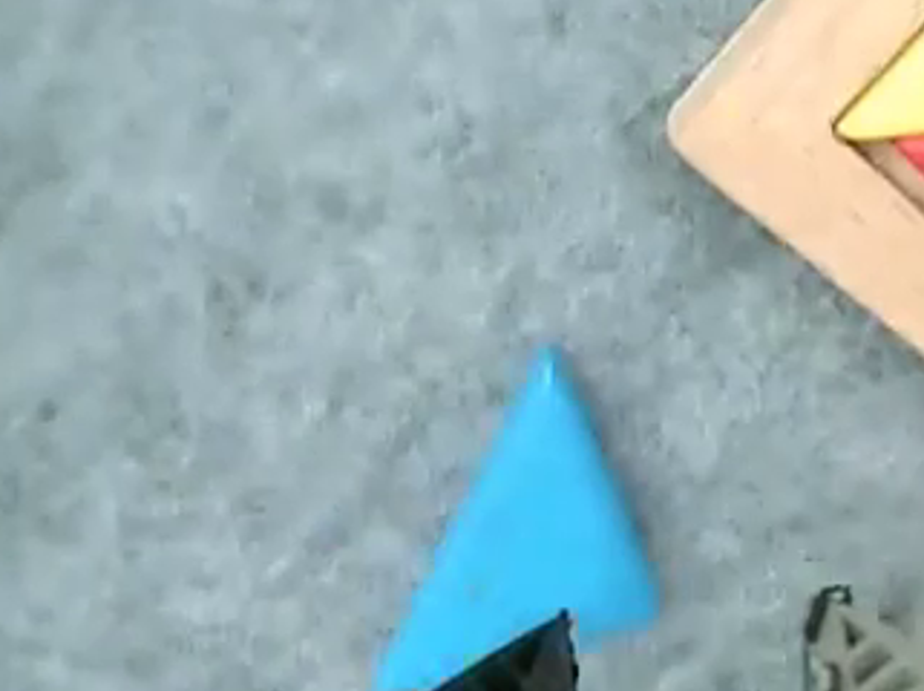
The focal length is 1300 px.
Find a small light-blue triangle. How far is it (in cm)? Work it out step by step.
Position in the image: (531, 542)
Opposite edges: (454, 517), (651, 618)
Size in pixels = sqrt((651 - 454)^2 + (618 - 517)^2) = 221 px
Actual size ≈ 2.7 cm
Depth = focal length * actual size / size in pixels = 1300 * 2.7 / 221 = 15.9 cm
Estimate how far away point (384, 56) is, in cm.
11.6
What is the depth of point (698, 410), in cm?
14.1
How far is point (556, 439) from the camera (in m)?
0.139
